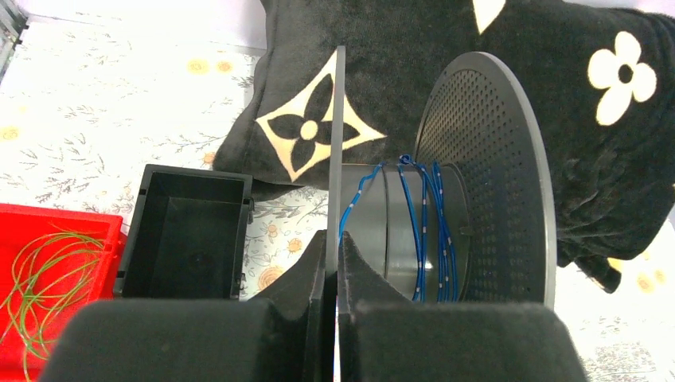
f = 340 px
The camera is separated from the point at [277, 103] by 400 millimetres.
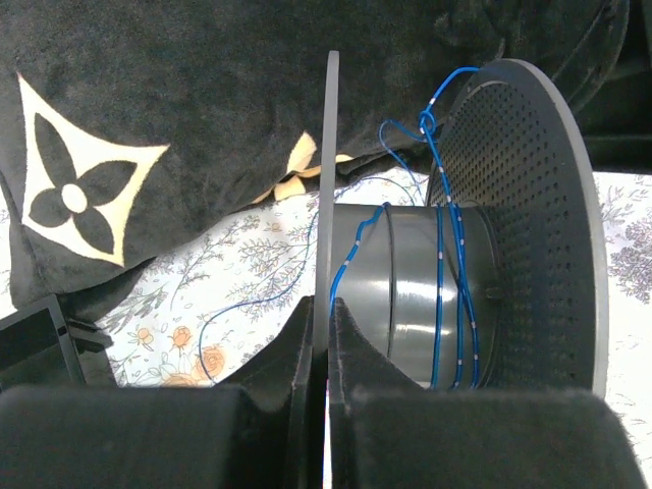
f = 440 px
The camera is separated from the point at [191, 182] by 362 millimetres.
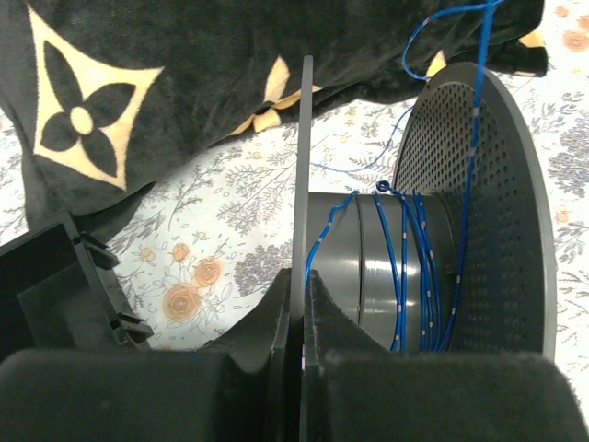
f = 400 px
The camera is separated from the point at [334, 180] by 465 millimetres.
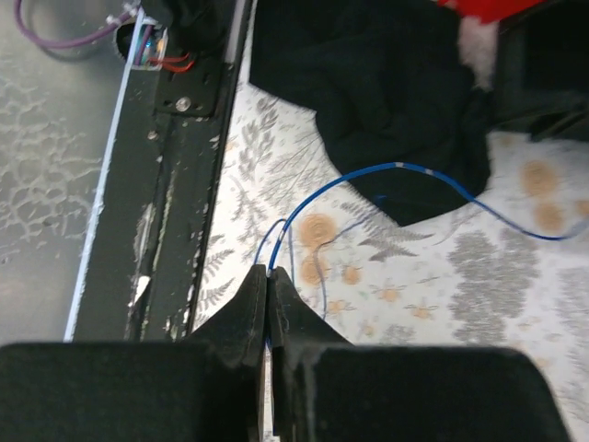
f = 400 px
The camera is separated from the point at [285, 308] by 100 millimetres.
